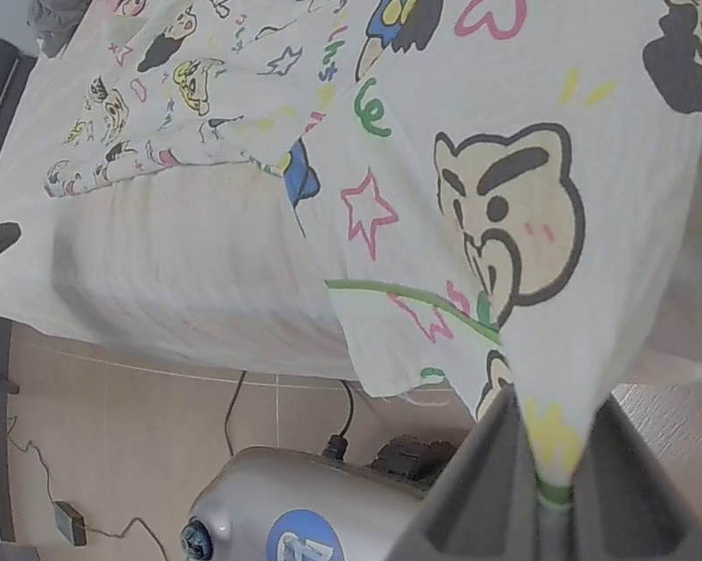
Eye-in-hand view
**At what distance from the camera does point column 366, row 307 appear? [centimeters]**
Somewhere near 14.8 cm.

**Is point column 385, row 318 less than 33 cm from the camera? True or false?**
True.

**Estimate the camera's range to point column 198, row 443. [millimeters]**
Maybe 1012 mm.

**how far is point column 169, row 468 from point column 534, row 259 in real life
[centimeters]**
They're about 119.5 cm apart.

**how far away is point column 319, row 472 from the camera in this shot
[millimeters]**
467 mm or so.

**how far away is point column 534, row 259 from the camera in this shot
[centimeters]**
7.5 cm or so.

